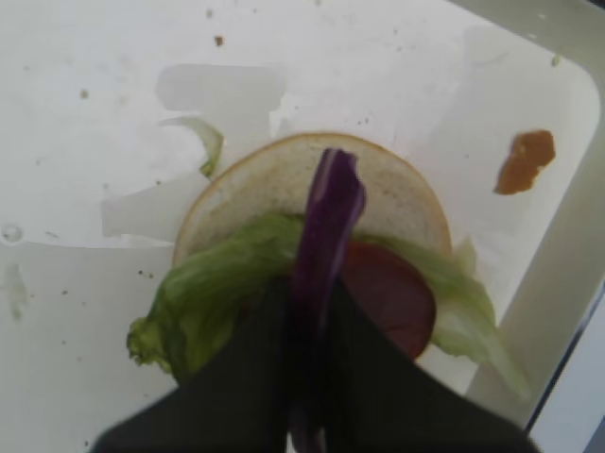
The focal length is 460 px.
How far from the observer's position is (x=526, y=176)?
0.535 ft

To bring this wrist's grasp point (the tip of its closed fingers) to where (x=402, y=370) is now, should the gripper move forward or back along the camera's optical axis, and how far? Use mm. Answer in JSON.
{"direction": "back", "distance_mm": 47}

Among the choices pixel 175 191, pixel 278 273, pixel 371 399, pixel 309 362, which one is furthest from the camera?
pixel 175 191

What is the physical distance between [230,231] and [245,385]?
7.5cm

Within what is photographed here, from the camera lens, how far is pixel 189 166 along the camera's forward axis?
14.6 centimetres

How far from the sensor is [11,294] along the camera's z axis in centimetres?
14.8

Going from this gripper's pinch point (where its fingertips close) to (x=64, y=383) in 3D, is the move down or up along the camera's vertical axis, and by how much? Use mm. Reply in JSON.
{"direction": "down", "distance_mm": 33}

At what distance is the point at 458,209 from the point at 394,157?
0.03 meters

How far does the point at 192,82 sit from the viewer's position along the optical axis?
0.14 meters

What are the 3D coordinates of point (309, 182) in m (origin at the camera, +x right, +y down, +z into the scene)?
(0.002, -0.007, 0.141)

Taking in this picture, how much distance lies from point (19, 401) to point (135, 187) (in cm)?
8.5

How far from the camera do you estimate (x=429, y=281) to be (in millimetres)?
145

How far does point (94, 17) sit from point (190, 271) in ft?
0.25

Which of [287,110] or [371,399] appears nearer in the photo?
[371,399]

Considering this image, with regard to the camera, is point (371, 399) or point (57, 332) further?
point (57, 332)

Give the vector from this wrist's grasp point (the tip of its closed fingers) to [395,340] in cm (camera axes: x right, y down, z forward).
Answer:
(2.6, 1.2, 1.4)

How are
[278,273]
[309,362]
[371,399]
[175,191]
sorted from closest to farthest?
[371,399]
[309,362]
[278,273]
[175,191]

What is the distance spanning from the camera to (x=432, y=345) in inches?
6.94

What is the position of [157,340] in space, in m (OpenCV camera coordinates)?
(-0.038, 0.036, 0.122)

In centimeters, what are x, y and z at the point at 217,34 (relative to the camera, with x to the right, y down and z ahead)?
(-2.5, -5.1, 13.8)

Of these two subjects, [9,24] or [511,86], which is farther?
[511,86]

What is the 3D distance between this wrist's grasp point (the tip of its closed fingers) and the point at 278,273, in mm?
13

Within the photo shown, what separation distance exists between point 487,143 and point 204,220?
9.8cm

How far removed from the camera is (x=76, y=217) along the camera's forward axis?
0.14 metres

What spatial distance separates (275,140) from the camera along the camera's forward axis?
14.8 centimetres

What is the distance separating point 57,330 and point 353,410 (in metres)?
0.13

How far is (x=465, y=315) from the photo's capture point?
150 mm
